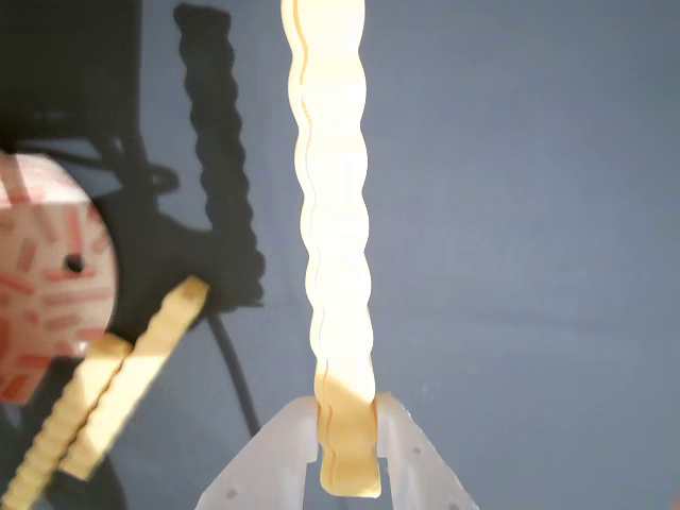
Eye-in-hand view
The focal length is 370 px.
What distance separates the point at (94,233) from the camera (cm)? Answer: The depth is 14.8cm.
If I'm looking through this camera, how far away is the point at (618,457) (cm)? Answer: Close to 18.8cm.
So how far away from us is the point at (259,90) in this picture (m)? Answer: Around 0.144m.
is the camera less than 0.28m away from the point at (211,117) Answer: yep
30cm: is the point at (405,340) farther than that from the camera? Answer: nope
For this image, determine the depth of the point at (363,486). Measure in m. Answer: Close to 0.107m.
